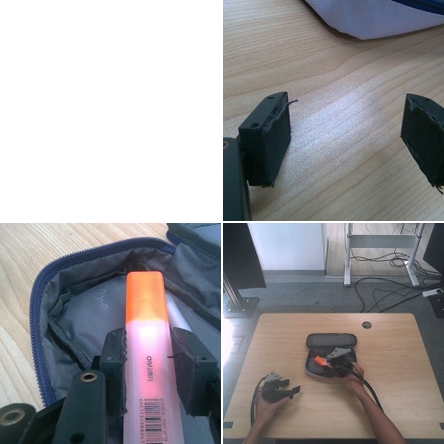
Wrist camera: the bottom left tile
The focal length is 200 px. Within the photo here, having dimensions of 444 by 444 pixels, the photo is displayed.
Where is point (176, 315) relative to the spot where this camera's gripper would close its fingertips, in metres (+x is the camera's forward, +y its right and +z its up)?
(0.010, 0.020, 0.018)

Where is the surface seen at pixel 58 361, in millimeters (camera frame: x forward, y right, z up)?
(114, -28, -15)

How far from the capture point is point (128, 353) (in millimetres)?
94

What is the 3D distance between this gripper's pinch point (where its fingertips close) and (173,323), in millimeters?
21

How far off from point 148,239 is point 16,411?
148 mm

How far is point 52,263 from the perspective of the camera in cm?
13.1

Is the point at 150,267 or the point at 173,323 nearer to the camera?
the point at 173,323

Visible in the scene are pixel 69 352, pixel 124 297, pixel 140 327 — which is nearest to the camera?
pixel 140 327

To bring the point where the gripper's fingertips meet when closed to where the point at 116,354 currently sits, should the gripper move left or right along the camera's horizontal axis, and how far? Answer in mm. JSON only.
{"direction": "left", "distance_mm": 19}

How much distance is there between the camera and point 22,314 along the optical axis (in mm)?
172

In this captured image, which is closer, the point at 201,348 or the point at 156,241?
the point at 201,348

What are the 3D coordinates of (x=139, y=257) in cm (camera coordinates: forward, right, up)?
(16.6, 2.5, 6.4)

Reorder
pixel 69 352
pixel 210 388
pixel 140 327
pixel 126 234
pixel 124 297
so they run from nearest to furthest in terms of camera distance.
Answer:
pixel 210 388, pixel 140 327, pixel 69 352, pixel 124 297, pixel 126 234

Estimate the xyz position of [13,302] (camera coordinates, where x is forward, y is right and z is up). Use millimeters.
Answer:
(180, -82, 26)

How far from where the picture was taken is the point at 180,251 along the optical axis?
15.7 centimetres

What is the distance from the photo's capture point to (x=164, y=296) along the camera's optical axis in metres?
0.12

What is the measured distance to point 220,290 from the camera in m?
0.14

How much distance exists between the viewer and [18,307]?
0.580 ft

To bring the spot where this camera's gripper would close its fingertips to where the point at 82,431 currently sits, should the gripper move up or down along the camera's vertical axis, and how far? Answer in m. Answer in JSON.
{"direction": "down", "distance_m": 0.017}

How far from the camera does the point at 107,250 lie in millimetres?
145

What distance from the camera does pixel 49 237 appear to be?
0.23 m

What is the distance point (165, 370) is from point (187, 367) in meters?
0.01

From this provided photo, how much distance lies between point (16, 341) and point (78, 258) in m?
0.08

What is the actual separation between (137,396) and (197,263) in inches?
4.71

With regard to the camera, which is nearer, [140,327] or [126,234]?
[140,327]

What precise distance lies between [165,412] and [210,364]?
2.7 cm
